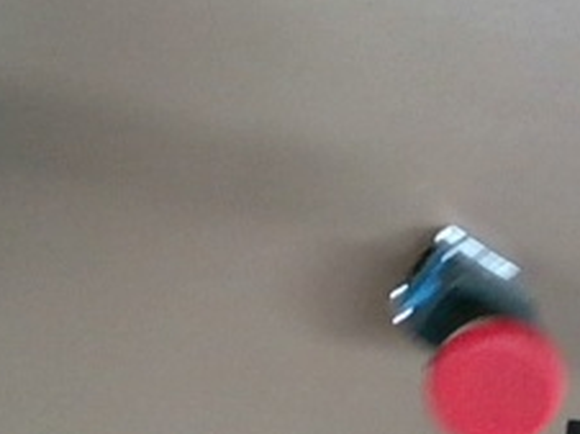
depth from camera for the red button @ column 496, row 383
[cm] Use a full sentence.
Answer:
From where the picture was taken, the red button @ column 496, row 383 is about 28.7 centimeters away.
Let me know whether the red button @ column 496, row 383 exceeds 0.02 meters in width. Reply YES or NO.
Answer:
YES.
